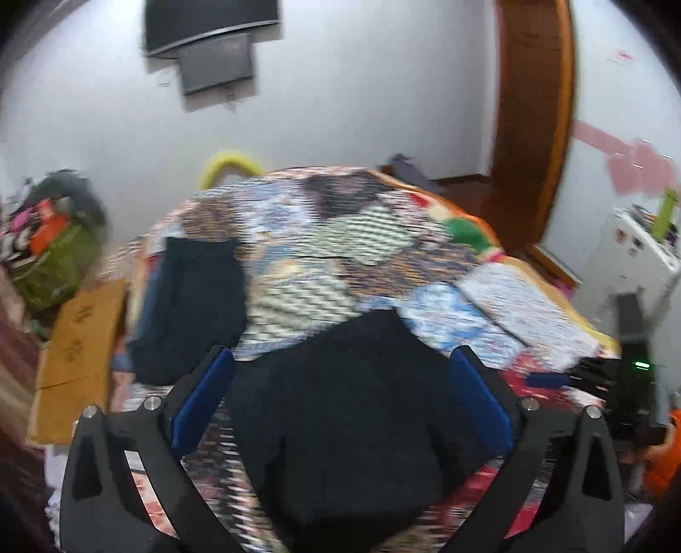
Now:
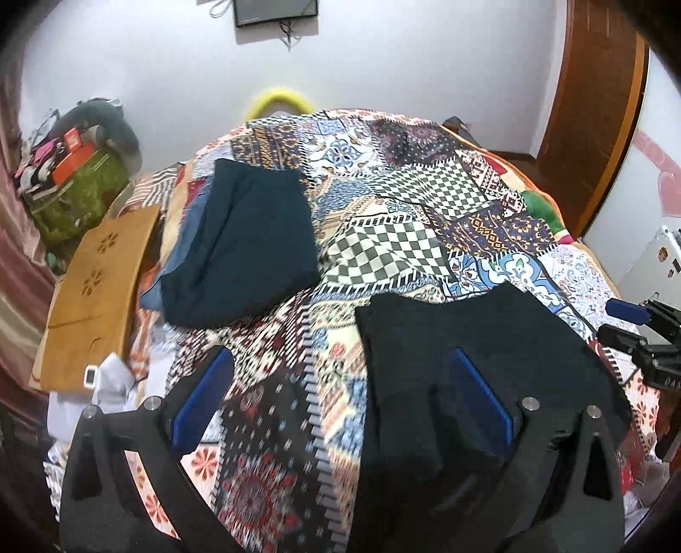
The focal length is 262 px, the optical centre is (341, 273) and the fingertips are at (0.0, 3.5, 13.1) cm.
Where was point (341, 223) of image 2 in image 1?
[263, 286]
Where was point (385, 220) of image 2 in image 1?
[299, 279]
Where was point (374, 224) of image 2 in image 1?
[288, 284]
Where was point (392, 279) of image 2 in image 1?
[304, 331]
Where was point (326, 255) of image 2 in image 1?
[251, 317]
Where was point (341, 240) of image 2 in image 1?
[261, 302]
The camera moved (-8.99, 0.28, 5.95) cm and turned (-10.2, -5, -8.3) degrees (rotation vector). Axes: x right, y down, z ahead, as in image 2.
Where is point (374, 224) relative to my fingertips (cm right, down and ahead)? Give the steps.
Same point in image 1: (288, 284)
Lens distortion: small
Without the rotation = (288, 284) rotated by (10.2, 5, 8.3) degrees = (313, 231)
Shift in x = 313 - 374 = -61 px
Pixels from centre = 313 - 341 = -28 px
Depth = (focal length * move right - pixels from centre * move ahead) / shift = (262 * (-8.99) - (-28) * 5.95) / (-61) = (-2355.38 - (-166.6)) / (-61) = -2188.78 / (-61) = 35.9 cm
Right of the camera: about 4.6 cm
Down from the camera: about -6.9 cm
Offset = (right, down, depth) - fingertips = (4.6, -6.9, 35.9) - (0.0, 3.5, 13.1) = (4.6, -10.4, 22.8) cm
Between the fingers? no
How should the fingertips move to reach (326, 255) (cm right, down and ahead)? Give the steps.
Same point in image 1: (251, 317)
Lens distortion: too large to triangulate
Depth: about 34.9 cm
Right of the camera = (x - centre x) * depth / focal length = (326 - 341) * 34.9 / 262 = -2.0 cm
Down from the camera = (y - centre y) * depth / focal length = (255 - 273) * 34.9 / 262 = -2.4 cm
Offset = (right, down, depth) - fingertips = (-2.0, -2.4, 34.9) - (0.0, 3.5, 13.1) = (-2.0, -5.9, 21.8) cm
Between the fingers? no
